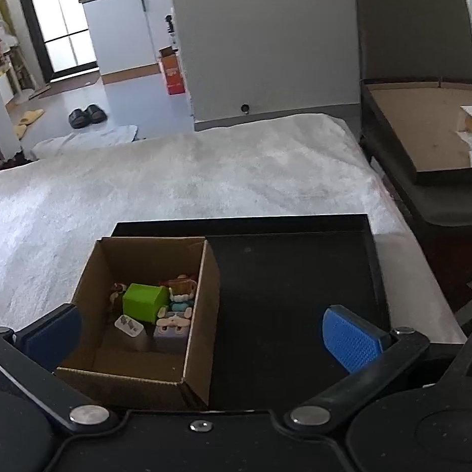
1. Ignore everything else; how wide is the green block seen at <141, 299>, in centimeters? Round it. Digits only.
5
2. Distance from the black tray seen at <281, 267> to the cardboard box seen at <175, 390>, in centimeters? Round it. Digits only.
25
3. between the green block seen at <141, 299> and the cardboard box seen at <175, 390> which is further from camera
green block
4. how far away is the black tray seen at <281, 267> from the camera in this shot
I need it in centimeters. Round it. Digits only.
51
